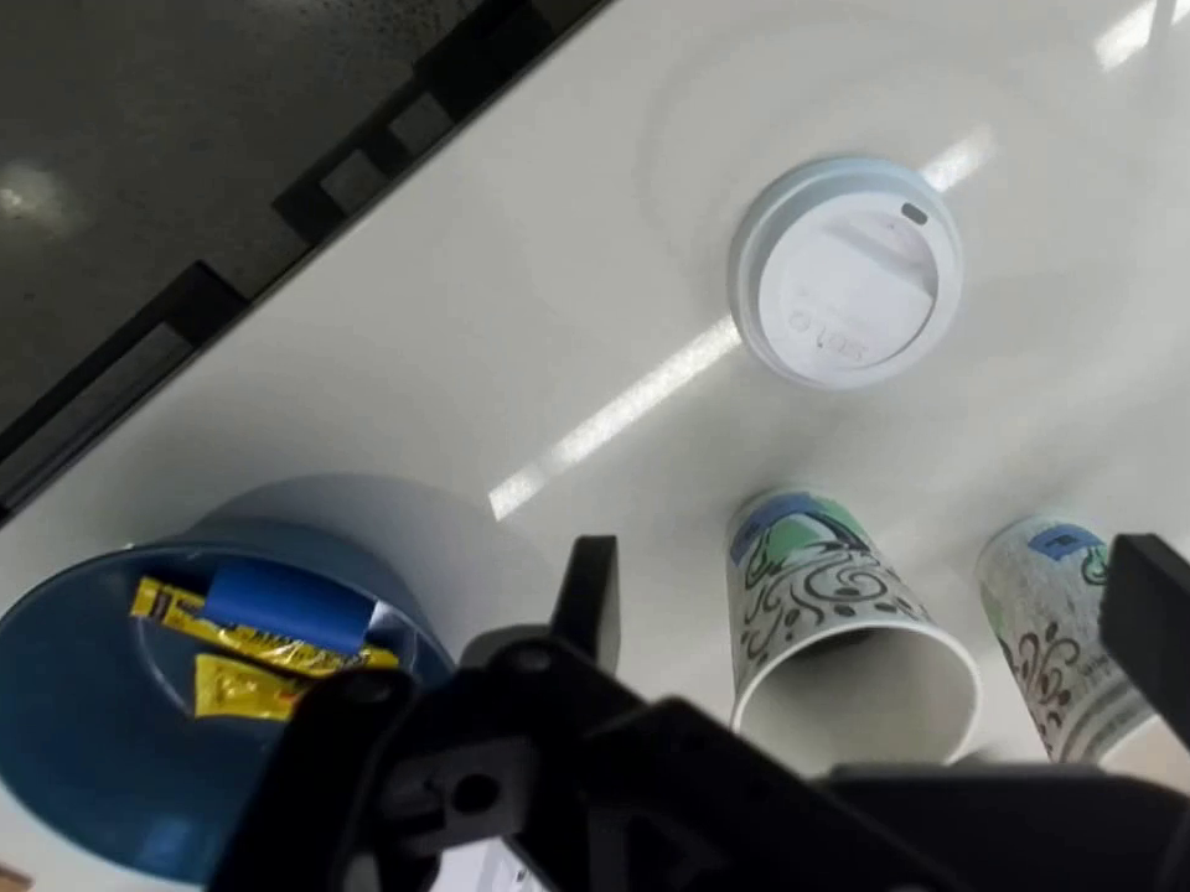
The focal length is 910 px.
When the paper cup at (858,691) is dragged toward the photo's centre, which side of it trails, left or right?
right
Which half of the photo, right or left, would you crop off to get rid of the white lid at (847,243)?
right
After spinning the image half a turn, is the paper cup at (858,691) on the left-hand side?
yes
